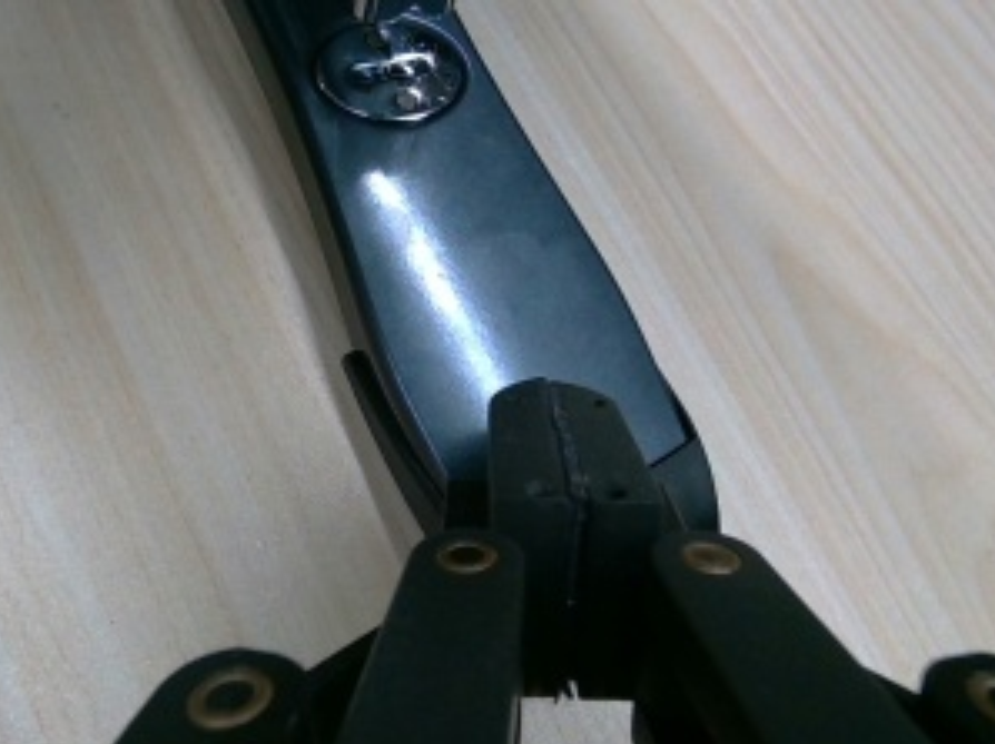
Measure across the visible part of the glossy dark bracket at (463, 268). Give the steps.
Actual size ≈ 4.5 cm
Endpoints: (350, 326), (571, 215)
Apparent size = sqrt((571 - 350)^2 + (326 - 215)^2) = 247 px
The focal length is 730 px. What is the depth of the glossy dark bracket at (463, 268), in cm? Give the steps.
Depth = focal length * actual size / apparent size = 730 * 4.5 / 247 = 13.3 cm
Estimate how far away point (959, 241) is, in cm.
18.3
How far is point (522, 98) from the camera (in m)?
0.158
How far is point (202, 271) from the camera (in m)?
0.125
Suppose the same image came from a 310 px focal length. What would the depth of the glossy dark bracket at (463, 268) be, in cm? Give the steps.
Depth = focal length * actual size / apparent size = 310 * 4.5 / 247 = 5.6 cm
